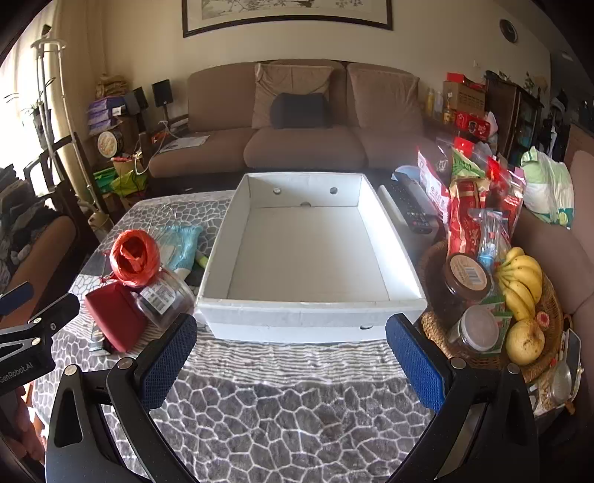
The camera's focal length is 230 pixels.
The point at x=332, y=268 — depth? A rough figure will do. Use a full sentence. The distance from the camera to the point at x=332, y=268 is 46 cm.
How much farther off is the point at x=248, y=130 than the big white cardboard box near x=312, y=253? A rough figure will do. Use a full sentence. Along the viewing axis, the point at x=248, y=130 lies beyond the big white cardboard box near x=312, y=253 by 87 cm.
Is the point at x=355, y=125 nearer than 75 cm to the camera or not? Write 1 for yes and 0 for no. 0
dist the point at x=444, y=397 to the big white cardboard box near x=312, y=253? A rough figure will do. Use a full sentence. From the point at x=444, y=397 to the big white cardboard box near x=312, y=253 it is 44 cm.
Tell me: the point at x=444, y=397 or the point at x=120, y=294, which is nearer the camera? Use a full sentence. The point at x=444, y=397 and the point at x=120, y=294 differ in depth, and the closer of them is the point at x=444, y=397.
